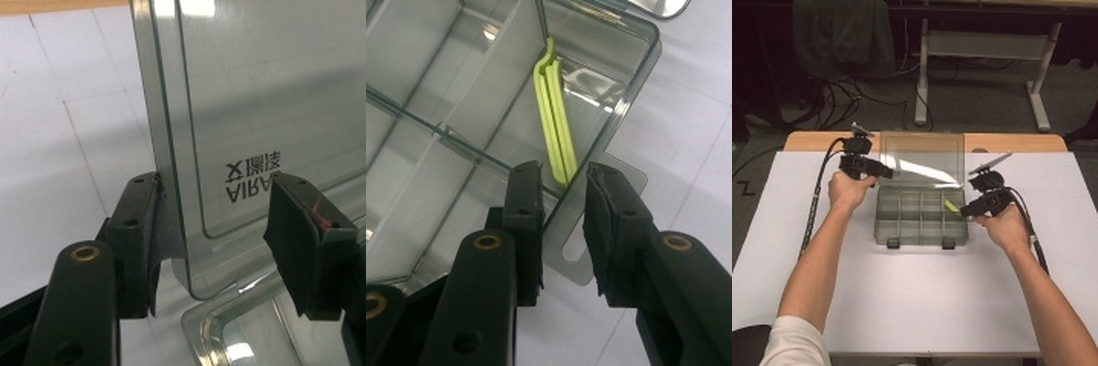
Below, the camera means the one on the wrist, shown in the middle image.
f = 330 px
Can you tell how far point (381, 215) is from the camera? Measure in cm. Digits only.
15.4
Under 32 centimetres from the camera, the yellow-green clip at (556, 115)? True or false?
true
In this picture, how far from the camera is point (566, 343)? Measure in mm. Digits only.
136
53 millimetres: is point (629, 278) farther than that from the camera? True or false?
true
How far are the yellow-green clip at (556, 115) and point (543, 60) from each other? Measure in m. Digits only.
0.025
